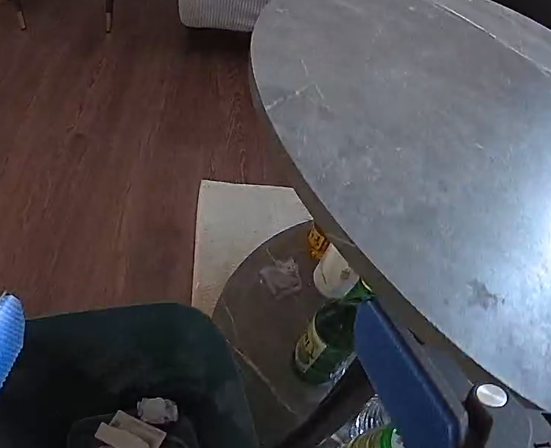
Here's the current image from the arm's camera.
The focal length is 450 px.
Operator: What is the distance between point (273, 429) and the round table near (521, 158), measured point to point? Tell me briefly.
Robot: Best guess: 0.394 meters.
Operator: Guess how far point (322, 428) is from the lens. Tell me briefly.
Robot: 0.343 meters.
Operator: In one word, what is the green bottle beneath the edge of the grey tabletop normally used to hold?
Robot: Liquid
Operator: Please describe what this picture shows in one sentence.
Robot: The picture shows a grey tabletop with a curved edge above a lower rounded surface holding bottles and other items, beside a dark bin containing a few discarded pieces, on a reddish-brown wood-look floor.
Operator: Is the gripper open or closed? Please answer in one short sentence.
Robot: The gripper is open.
